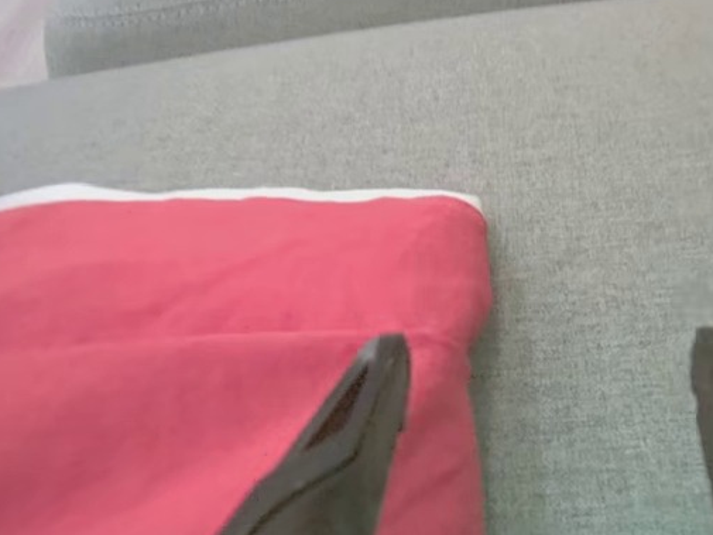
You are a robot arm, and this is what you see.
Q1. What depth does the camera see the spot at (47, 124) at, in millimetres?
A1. 324 millimetres

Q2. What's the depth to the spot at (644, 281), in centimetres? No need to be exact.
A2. 18 centimetres

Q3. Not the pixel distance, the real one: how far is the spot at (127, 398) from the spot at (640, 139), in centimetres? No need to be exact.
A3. 17 centimetres

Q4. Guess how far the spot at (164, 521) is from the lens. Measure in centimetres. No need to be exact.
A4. 13 centimetres

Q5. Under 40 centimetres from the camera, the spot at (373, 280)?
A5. Yep

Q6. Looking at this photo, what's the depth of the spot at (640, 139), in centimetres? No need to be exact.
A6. 22 centimetres

